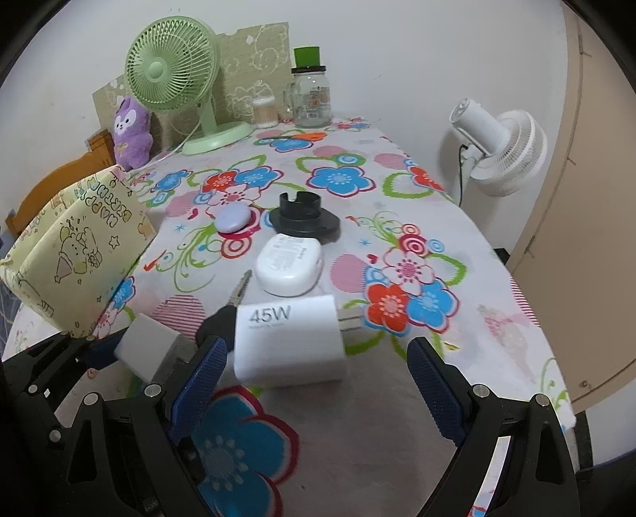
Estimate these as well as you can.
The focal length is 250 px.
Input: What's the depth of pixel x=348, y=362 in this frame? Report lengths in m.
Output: 0.134 m.
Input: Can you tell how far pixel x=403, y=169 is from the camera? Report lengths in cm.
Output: 29.5 cm.
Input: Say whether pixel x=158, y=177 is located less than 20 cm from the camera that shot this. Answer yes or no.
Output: No.
